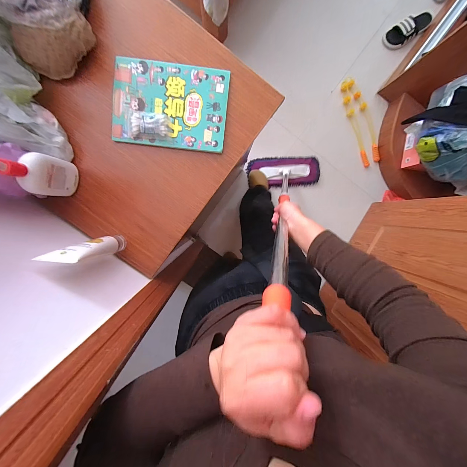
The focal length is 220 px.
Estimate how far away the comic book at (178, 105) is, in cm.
45.7
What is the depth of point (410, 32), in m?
1.103
